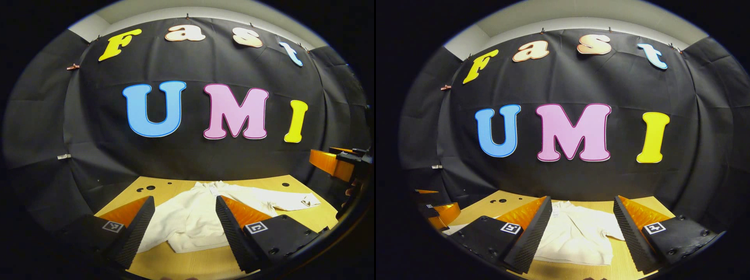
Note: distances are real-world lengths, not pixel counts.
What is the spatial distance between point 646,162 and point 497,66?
1161 millimetres

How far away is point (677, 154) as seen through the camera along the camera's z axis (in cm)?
53.3

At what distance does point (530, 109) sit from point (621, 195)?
79.5 centimetres

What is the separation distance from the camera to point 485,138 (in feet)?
2.149

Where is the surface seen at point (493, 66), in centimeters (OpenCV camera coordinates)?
(-49.8, -56.9, 61.7)

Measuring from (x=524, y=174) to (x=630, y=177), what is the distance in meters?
0.628

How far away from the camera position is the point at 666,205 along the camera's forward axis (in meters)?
0.542

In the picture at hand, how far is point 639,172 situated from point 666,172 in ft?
0.711

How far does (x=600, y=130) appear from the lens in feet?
1.925

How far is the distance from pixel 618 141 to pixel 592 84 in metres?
0.360

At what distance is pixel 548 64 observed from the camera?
1.949 ft

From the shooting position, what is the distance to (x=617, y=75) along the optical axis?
54.9cm

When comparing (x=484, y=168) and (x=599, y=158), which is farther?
(x=484, y=168)

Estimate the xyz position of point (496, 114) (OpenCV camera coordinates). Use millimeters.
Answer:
(-389, -165, 645)

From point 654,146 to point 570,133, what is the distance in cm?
47.4

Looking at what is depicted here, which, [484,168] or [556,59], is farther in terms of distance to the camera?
[484,168]

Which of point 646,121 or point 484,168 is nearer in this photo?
point 646,121

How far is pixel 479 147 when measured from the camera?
2.204 ft

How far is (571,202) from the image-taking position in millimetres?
682

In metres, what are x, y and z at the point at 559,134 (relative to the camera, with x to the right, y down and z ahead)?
(-0.018, -0.031, 0.614)

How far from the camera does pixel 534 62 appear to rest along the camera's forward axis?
0.601m
